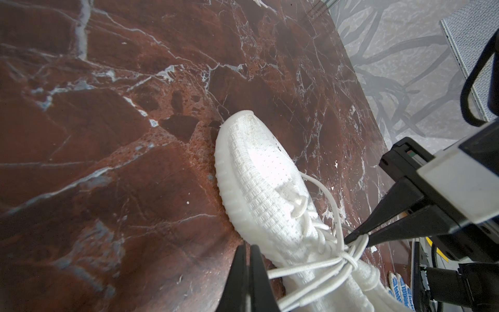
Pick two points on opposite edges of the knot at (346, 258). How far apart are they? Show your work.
Actual size ≈ 1.6 cm
Endpoints: (340, 252), (357, 268)
Apparent size = √((357 - 340)² + (268 - 252)²) = 23 px
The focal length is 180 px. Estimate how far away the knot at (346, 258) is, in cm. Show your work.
Depth = focal length × actual size / apparent size = 180 × 1.6 / 23 = 12.5 cm
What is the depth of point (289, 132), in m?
0.244
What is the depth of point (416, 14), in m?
0.513
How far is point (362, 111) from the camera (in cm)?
51.6
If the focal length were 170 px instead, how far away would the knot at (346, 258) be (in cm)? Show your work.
Depth = focal length × actual size / apparent size = 170 × 1.6 / 23 = 11.8 cm
